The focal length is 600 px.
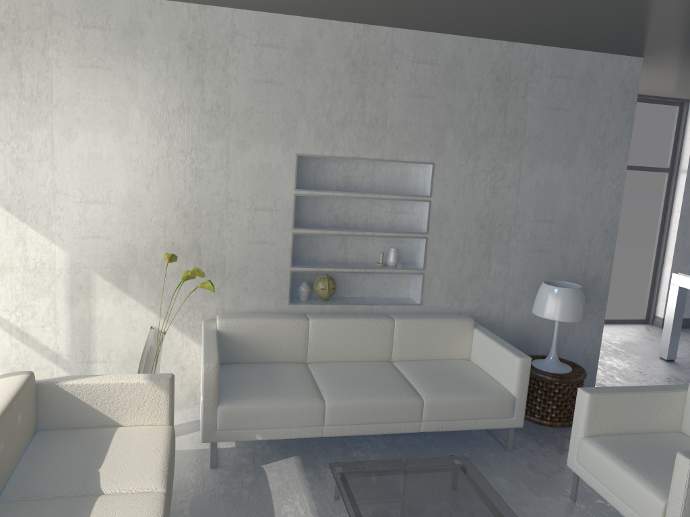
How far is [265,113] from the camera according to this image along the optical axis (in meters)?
3.70

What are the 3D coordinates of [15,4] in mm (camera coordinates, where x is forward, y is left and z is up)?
(3286, 1810, 1399)

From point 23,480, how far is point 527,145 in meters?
3.51

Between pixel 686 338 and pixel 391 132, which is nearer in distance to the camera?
pixel 391 132

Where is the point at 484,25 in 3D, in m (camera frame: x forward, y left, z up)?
(3.55, -0.83, 1.39)

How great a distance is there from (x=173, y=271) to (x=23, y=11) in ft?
5.47

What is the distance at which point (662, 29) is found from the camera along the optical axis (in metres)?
3.35

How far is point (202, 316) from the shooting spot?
12.6 ft

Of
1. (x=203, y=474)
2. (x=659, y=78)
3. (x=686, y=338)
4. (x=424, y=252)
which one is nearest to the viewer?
(x=203, y=474)

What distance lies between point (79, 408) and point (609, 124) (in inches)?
151

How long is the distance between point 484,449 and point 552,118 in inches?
89.6

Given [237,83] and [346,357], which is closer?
[237,83]

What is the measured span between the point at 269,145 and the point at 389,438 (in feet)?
6.43

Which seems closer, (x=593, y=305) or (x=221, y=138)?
(x=221, y=138)

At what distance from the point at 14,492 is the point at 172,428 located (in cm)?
73

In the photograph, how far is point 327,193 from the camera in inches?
153

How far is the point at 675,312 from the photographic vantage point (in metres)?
5.43

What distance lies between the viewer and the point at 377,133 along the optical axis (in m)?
3.88

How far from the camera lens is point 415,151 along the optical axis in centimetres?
396

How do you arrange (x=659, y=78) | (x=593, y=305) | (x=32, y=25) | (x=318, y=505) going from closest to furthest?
1. (x=318, y=505)
2. (x=32, y=25)
3. (x=593, y=305)
4. (x=659, y=78)

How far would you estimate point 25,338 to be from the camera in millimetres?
3619

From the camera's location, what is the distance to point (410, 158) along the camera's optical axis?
3.96 meters

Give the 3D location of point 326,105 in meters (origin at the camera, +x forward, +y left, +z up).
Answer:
(3.77, 0.12, 0.97)
